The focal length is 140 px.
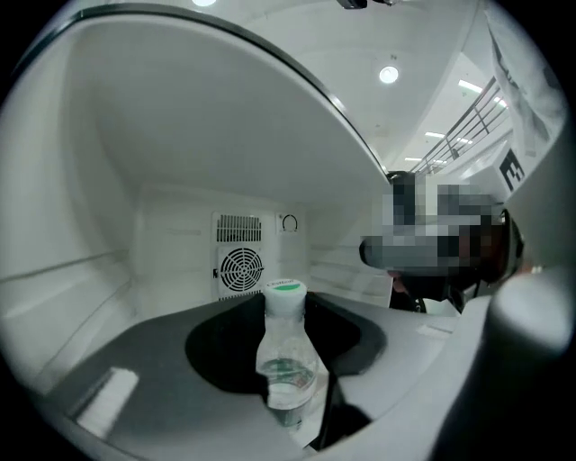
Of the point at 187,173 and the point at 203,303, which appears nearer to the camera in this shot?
the point at 187,173

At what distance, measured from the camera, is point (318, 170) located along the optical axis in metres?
0.157

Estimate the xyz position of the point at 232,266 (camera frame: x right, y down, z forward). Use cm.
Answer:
(-9.0, 7.1, 22.5)

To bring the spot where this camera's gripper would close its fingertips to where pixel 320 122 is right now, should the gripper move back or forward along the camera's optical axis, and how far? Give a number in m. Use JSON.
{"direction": "back", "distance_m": 0.025}

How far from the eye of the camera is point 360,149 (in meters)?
0.114

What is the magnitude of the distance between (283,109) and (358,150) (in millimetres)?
87

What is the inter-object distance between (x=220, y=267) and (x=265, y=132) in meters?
0.211

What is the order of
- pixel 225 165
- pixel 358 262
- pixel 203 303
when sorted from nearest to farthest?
pixel 225 165, pixel 203 303, pixel 358 262

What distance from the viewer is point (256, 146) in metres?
0.112

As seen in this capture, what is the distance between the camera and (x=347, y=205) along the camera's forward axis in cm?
26.7

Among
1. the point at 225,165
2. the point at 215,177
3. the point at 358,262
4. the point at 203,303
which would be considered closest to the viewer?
the point at 225,165

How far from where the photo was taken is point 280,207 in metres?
0.306

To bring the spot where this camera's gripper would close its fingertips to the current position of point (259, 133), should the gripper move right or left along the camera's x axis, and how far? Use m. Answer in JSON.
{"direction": "left", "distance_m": 0.027}

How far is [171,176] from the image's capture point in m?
0.145

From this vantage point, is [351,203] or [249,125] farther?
[351,203]

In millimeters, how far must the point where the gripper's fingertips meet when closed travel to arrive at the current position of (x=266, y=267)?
175

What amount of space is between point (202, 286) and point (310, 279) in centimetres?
24.6

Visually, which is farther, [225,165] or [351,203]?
[351,203]

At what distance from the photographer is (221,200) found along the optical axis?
225mm

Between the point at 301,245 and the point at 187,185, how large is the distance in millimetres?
277

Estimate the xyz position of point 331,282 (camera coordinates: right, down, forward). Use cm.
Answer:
(10.8, 12.6, 28.6)

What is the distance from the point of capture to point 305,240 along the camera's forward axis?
13.70 inches

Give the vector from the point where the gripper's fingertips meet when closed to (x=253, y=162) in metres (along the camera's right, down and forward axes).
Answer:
(-0.041, -0.124, 0.028)

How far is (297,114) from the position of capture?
79mm

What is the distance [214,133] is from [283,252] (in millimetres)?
260

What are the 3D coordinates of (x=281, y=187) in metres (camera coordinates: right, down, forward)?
(-0.004, -0.063, 0.212)

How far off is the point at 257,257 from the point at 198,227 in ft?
0.401
